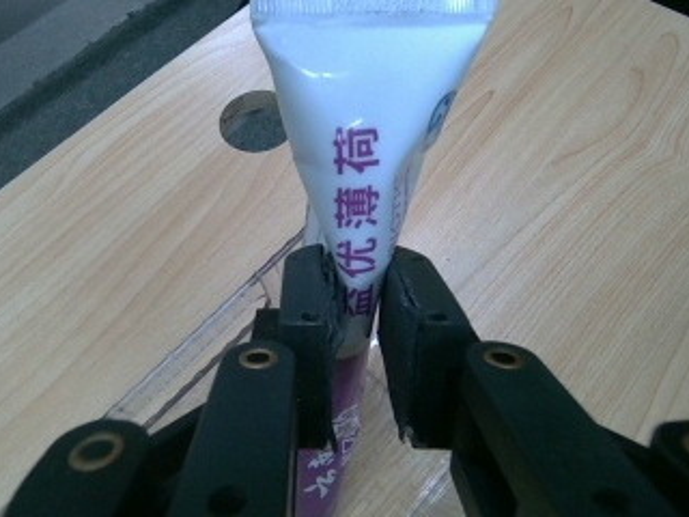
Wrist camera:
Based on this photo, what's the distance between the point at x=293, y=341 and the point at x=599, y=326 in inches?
8.3
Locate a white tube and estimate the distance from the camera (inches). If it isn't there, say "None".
x=367, y=130, 3.0 inches
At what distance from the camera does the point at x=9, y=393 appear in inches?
8.7
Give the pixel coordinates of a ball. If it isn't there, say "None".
None
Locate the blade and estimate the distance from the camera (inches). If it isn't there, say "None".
None
